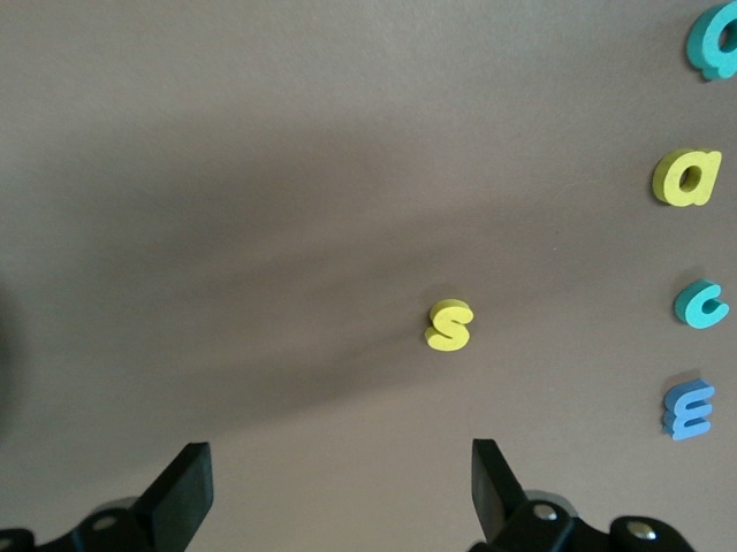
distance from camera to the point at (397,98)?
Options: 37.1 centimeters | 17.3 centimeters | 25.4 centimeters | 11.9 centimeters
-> 17.3 centimeters
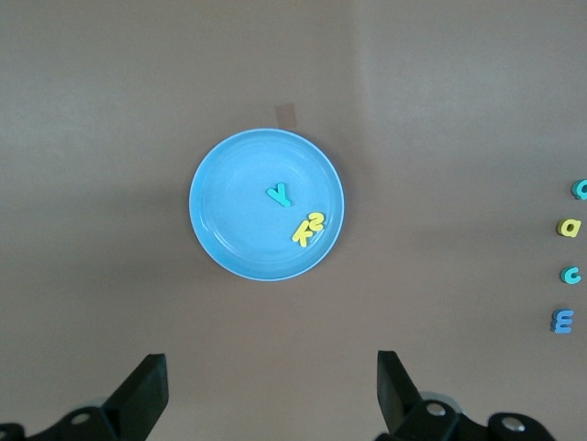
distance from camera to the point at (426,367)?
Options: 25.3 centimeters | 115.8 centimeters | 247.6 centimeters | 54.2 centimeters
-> 54.2 centimeters
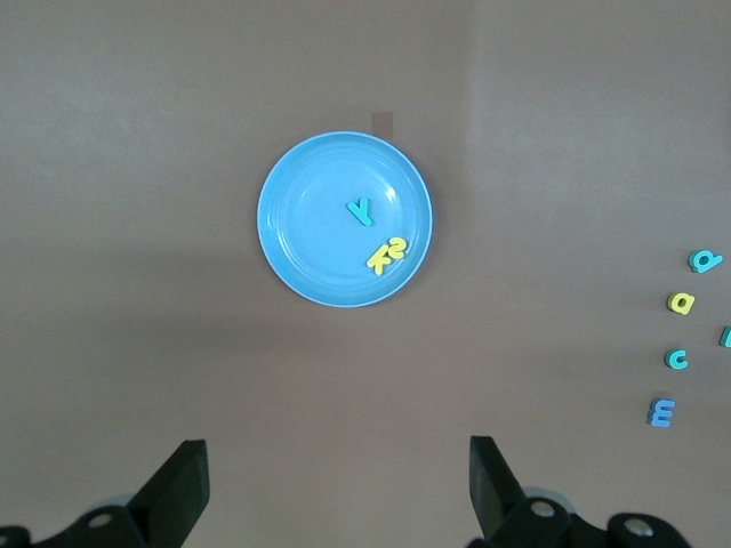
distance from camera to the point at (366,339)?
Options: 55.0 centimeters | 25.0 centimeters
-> 55.0 centimeters
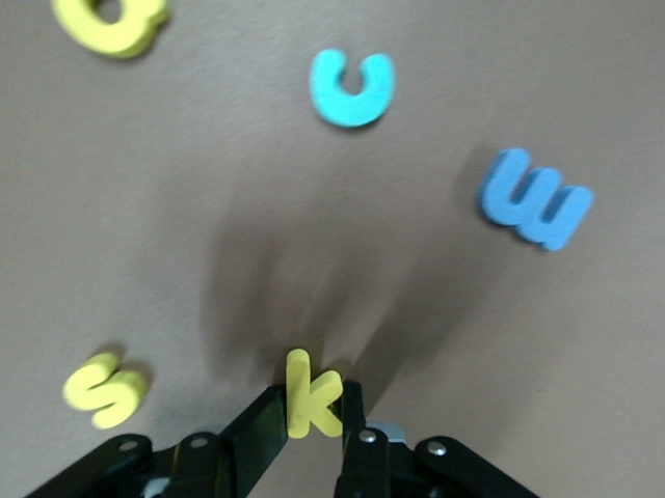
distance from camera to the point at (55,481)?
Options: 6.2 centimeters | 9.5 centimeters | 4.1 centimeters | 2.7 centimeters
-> 9.5 centimeters
